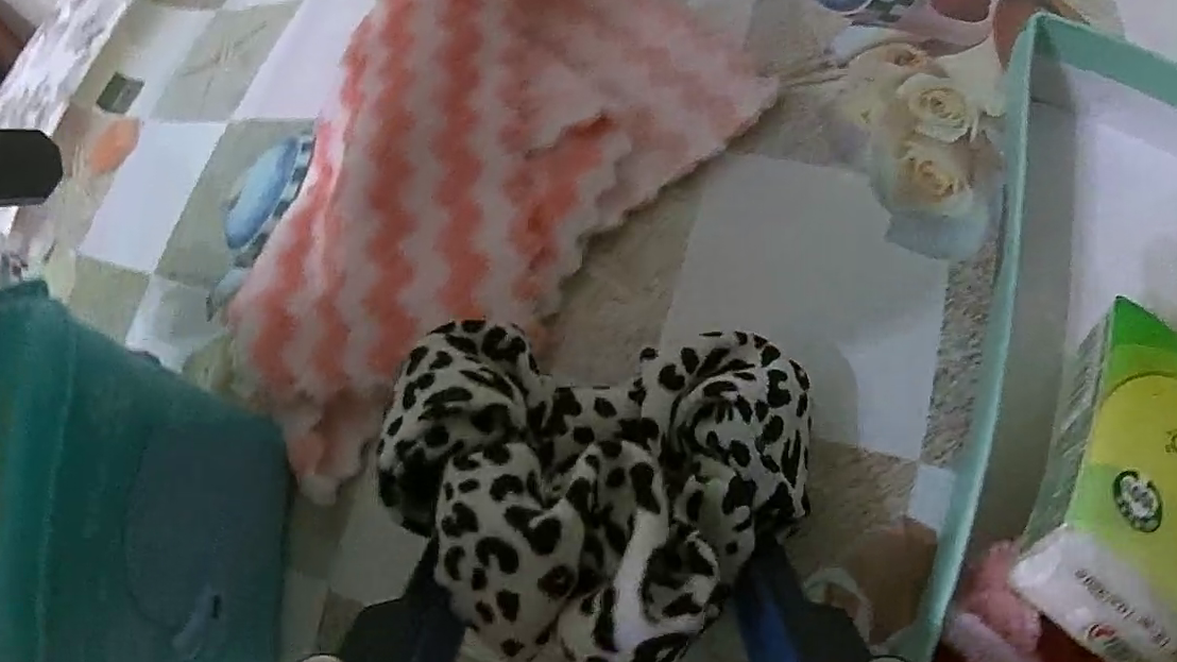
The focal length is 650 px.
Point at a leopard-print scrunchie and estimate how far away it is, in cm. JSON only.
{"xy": [595, 464], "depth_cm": 10.3}
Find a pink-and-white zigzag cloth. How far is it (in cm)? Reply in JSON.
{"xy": [500, 136], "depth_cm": 14.9}
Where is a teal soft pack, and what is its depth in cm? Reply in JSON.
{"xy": [86, 508], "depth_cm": 8.6}
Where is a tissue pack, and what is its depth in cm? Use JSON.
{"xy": [1136, 508], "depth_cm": 7.0}
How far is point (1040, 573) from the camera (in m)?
0.079
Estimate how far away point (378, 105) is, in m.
0.150
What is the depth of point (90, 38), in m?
0.300
